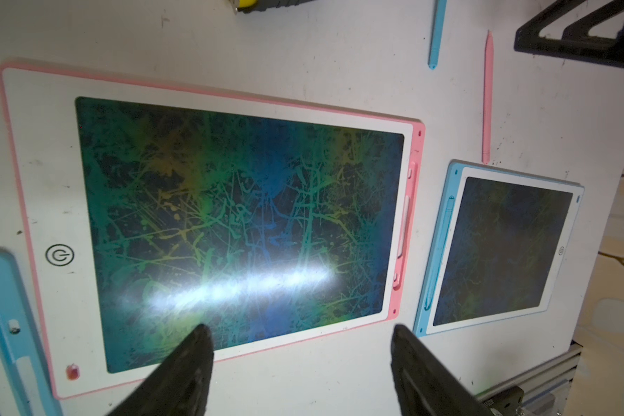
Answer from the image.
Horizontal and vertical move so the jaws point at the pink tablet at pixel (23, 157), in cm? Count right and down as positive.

-15.0, -5.1

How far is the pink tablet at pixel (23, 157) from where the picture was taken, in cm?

12.7

